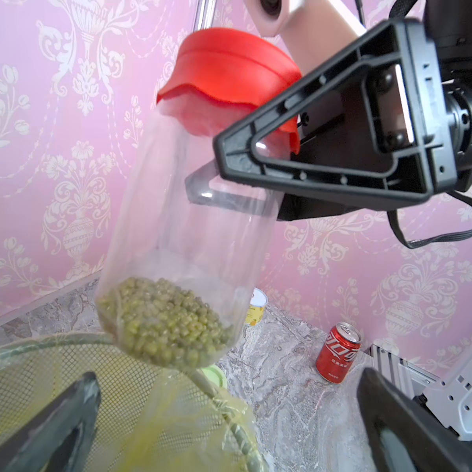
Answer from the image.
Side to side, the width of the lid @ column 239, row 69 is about 2.8 cm.
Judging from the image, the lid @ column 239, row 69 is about 5.3 cm long.
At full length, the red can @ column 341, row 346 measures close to 12.5 cm.
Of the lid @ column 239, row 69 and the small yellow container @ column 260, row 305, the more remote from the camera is the small yellow container.
